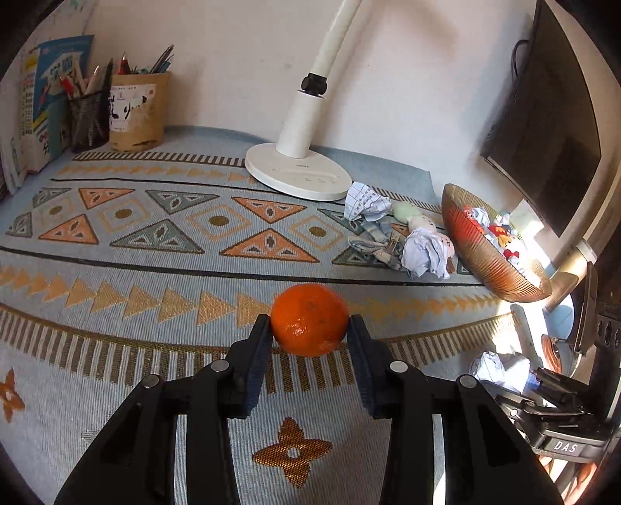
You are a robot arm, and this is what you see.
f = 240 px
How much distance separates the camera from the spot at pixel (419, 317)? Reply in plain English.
By my estimate, the spot at pixel (419, 317) is 204 mm from the camera.
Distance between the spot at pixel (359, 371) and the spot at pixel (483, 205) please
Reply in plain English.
From the spot at pixel (359, 371) to the spot at pixel (483, 205) it is 497 mm.
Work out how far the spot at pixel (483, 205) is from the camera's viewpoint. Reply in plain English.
From the viewpoint of this photo, the spot at pixel (483, 205) is 397 mm away.
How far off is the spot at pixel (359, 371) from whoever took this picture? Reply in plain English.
The camera's distance to the spot at pixel (359, 371) comes out to 86 mm.
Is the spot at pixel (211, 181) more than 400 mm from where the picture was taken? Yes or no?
No.
